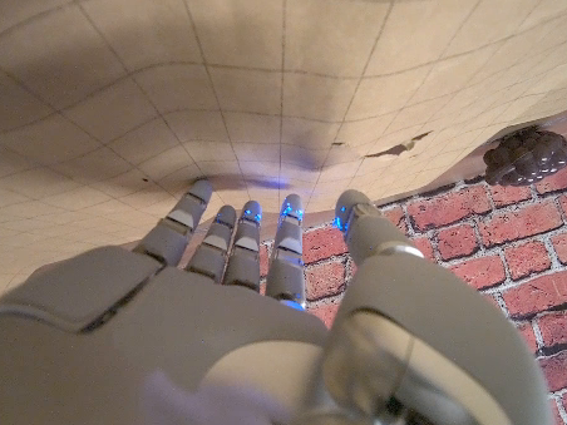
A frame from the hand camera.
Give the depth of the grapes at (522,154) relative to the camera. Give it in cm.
32.6 cm
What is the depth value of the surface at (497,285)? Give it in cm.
58.9 cm
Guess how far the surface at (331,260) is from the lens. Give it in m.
0.579 m
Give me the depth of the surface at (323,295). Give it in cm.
56.5 cm
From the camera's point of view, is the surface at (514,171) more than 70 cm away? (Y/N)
N
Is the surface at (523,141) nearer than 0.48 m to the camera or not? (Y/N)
Y
